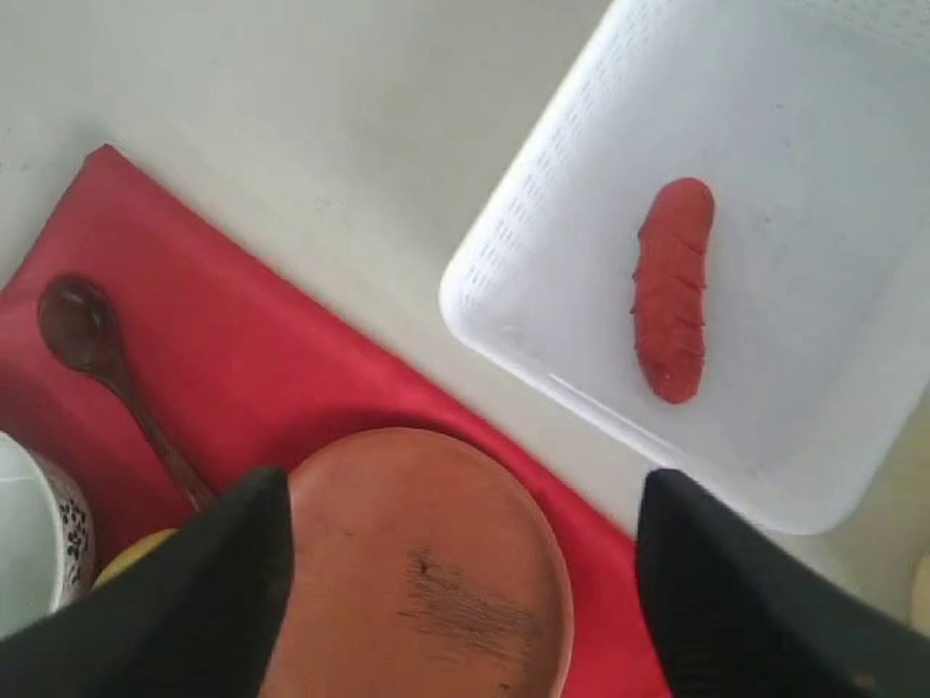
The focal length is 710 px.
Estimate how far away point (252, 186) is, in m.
0.379
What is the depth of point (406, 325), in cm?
34.7
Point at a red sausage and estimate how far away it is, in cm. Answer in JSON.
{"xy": [676, 229], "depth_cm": 29.9}
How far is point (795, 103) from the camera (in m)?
0.316
